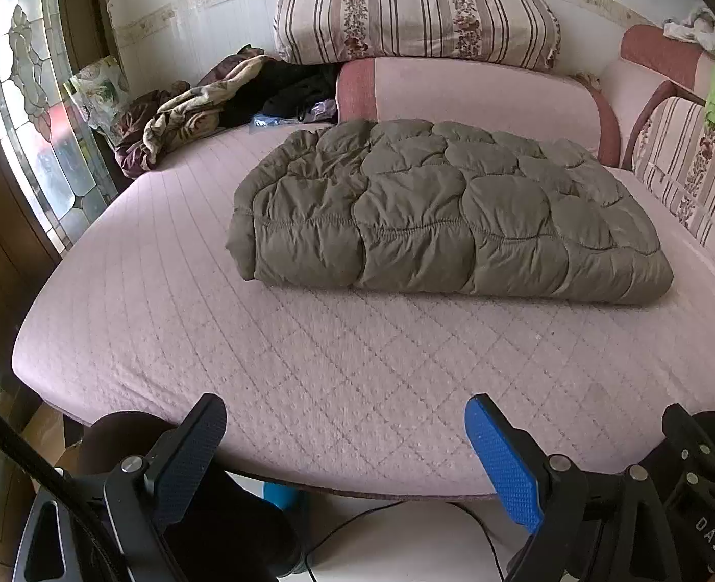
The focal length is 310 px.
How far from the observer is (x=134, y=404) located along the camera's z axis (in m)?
0.262

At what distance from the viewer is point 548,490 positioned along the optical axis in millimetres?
57

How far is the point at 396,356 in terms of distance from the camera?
0.291 m

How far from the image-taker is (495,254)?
0.902ft

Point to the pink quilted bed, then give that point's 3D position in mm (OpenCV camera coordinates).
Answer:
[328, 366], at (-27, 71, 288)

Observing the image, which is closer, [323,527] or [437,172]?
[437,172]

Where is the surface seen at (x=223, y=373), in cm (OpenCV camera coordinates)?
(-13.4, 8.1, 28.7)

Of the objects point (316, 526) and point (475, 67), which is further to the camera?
point (475, 67)

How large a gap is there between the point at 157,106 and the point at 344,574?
4.630ft

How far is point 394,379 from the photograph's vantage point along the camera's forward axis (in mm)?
276

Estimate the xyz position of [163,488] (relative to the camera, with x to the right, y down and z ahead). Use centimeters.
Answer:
(-4.9, 4.9, 5.7)

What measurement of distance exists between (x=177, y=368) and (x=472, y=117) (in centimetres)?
81.3

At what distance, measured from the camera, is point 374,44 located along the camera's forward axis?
64.2 centimetres

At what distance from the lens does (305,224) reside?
28.7cm

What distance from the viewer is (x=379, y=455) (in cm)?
24.1

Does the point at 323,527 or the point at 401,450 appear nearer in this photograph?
the point at 401,450

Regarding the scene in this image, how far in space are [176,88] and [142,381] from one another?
1.084 metres

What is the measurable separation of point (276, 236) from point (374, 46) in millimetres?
709

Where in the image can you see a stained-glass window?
(37, 121)

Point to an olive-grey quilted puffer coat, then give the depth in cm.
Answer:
[444, 213], 27.9 cm
